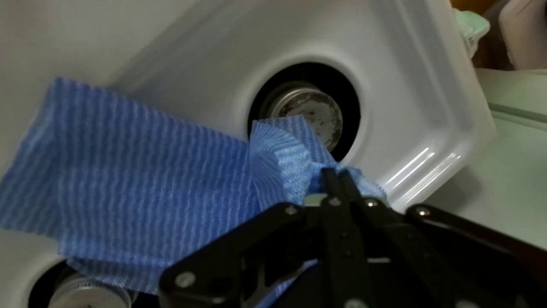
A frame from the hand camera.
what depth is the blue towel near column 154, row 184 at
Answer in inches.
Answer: Looks like 9.2 inches.
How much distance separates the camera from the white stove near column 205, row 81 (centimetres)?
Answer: 22.9 centimetres.
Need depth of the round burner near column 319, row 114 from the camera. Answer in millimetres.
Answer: It's about 252 millimetres away.
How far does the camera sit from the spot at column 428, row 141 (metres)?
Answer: Around 0.299 metres.
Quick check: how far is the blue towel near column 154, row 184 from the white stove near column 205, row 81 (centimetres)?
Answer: That's roughly 8.5 centimetres.
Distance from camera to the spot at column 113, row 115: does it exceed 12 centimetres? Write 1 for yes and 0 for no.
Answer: 1
